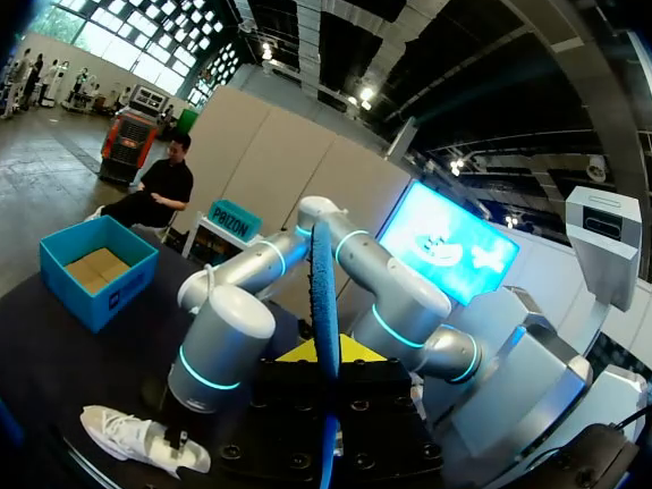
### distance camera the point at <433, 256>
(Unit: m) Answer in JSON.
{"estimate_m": 1.767}

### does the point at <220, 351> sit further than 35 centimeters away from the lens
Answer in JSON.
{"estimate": false}

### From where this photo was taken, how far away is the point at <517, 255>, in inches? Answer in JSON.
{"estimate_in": 58.5}

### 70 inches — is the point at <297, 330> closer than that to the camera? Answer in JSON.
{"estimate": true}

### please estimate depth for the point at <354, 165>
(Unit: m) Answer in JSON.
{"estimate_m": 2.109}

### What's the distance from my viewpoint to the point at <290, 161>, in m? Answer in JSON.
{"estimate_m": 2.163}

